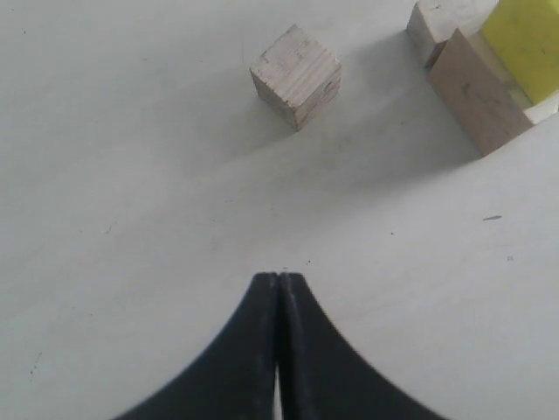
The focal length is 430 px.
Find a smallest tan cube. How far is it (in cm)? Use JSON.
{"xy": [295, 74], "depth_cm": 31.8}
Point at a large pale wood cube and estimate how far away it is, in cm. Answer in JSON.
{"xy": [476, 87], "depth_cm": 30.0}
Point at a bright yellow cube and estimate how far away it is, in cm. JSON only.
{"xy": [521, 30], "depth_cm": 24.6}
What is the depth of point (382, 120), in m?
0.356
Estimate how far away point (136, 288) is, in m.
0.351
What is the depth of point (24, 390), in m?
0.346
